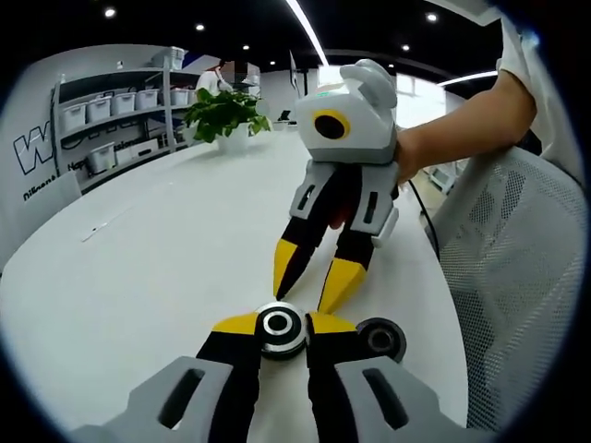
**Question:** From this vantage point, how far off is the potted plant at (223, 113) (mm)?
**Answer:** around 642 mm

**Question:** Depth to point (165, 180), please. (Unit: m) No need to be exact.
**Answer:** around 0.48 m

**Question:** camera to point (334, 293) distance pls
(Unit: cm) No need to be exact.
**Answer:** around 12 cm

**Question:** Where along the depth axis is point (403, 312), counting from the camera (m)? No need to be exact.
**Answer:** around 0.14 m

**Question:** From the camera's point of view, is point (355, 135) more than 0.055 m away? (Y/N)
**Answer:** Y

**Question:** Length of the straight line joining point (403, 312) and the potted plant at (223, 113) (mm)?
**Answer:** around 806 mm

